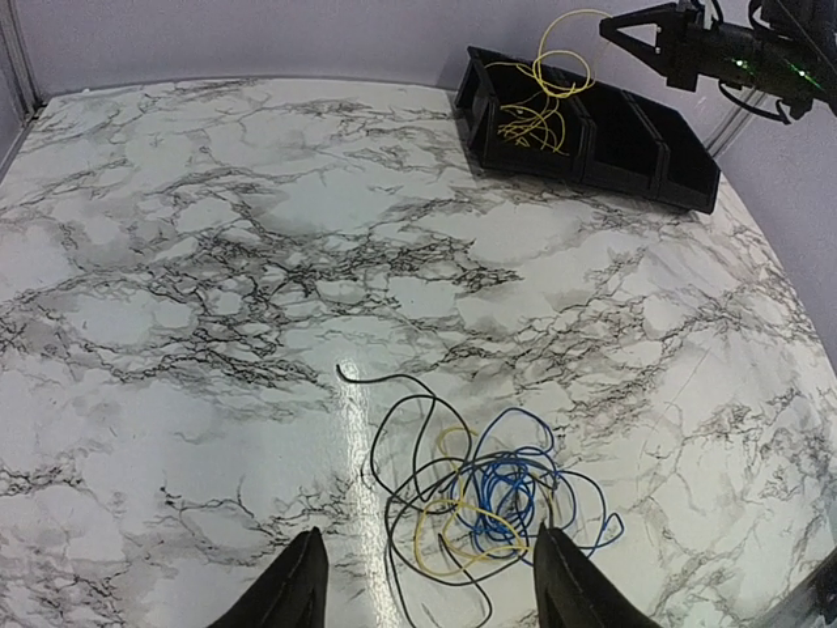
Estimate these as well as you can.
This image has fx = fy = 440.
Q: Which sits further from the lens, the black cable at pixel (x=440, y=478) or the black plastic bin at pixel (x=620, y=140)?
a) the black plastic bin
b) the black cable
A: a)
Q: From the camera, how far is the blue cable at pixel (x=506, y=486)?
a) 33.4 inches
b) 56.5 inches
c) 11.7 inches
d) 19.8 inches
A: c)
